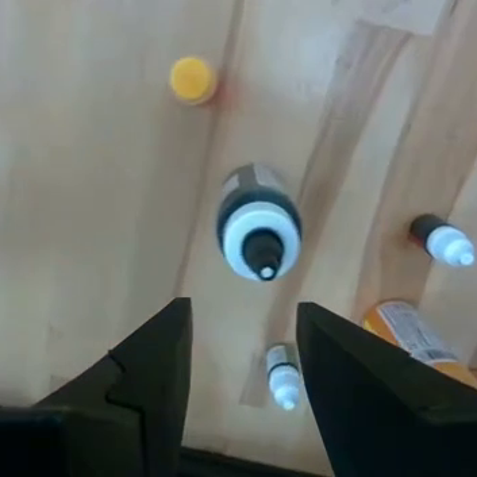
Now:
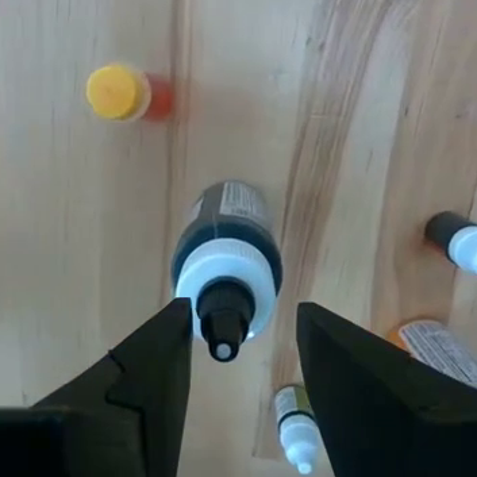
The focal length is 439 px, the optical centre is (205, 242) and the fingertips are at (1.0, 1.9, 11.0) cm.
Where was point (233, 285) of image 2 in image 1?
[271, 234]
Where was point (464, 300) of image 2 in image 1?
[433, 289]
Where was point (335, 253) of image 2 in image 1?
[334, 237]
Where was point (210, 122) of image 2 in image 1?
[250, 113]
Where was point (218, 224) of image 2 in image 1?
[258, 191]
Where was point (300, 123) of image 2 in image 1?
[322, 125]
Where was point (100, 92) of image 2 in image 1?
[182, 78]
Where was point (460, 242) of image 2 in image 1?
[436, 238]
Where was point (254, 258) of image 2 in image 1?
[285, 221]
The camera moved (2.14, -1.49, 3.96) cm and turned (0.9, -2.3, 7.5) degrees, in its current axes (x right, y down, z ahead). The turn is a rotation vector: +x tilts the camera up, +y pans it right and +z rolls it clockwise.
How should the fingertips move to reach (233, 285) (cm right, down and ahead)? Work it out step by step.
In image 1: (271, 234)
Lens distortion: small
With the camera's turn undone = (271, 234) rotated by (-0.9, 2.3, -7.5) degrees = (288, 231)
Parallax in x = 288 - 233 = 55 px
Pixels from centre = 288 - 205 = 83 px
Depth = (focal length * move right - pixels from centre * move ahead) / parallax = (439 * 2.14 - 83 * 3.96) / 55 = (939.46 - 328.68) / 55 = 610.78 / 55 = 11.1 cm
Right of the camera = (x - centre x) * depth / focal length = (233 - 205) * 11.1 / 439 = 0.7 cm
Down from the camera = (y - centre y) * depth / focal length = (285 - 242) * 11.1 / 439 = 1.1 cm
From the fingertips = (right, down, depth) - fingertips = (0.7, 1.1, 11.1) - (1.0, 1.9, 11.0) = (-0.3, -0.8, 0.1) cm
Between the fingers? yes
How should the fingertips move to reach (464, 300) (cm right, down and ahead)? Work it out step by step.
In image 1: (433, 289)
Lens distortion: small
With the camera's turn undone = (433, 289) rotated by (-0.9, 2.3, -7.5) degrees = (461, 265)
Parallax in y = 265 - 300 = -35 px
Pixels from centre = 265 - 242 = 23 px
Depth = (focal length * move down - pixels from centre * move ahead) / parallax = (439 * (-1.49) - 23 * 3.96) / (-35) = (-654.11 - 91.08) / (-35) = -745.19 / (-35) = 21.3 cm
Right of the camera ≈ 12.7 cm
Down from the camera ≈ 2.9 cm
From the fingertips = (right, down, depth) - fingertips = (12.7, 2.9, 21.3) - (1.0, 1.9, 11.0) = (11.7, 1.0, 10.3) cm
Between the fingers? no
